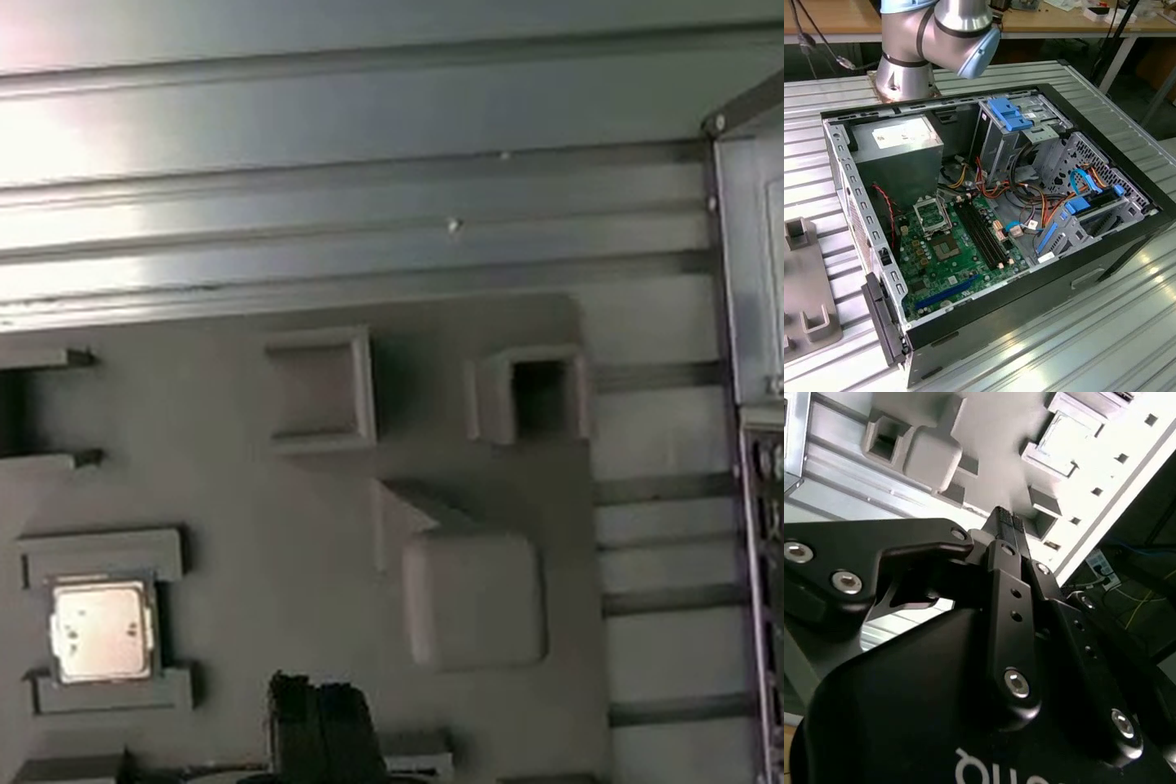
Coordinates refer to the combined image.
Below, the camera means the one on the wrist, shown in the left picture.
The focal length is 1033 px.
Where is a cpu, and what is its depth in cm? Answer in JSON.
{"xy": [102, 632], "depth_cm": 34.5}
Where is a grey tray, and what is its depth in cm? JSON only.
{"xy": [305, 539], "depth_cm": 35.7}
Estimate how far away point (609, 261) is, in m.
0.364
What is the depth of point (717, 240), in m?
0.357
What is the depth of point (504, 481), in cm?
35.8
